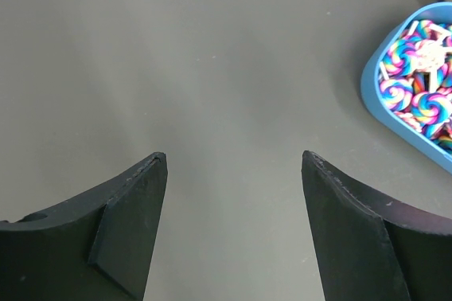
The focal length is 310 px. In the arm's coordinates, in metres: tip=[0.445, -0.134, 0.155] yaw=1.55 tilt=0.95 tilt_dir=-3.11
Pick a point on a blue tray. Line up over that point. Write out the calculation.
Blue tray: pixel (446, 12)
Going straight down, the gripper lands at: (244, 152)
Gap right in the picture ≈ 0.160 m
Gap up in the picture ≈ 0.110 m
Picture right, in the arm's axes = (cos(yaw), sin(yaw)) = (cos(1.55), sin(1.55)) = (0.021, 1.000)
Picture up, in the arm's axes = (-sin(yaw), cos(yaw)) = (-1.000, 0.021)
Move = gap right × picture right + gap up × picture up = 0.160 × (0.021, 1.000) + 0.110 × (-1.000, 0.021) = (-0.107, 0.162) m
New position = tip + move = (0.445, -0.134) + (-0.107, 0.162) = (0.338, 0.028) m
Length of the move = √((-0.107)² + 0.162²) = 0.194 m
Lined up to begin with (within 0.02 m)? 0.194 ≥ 0.02, so no
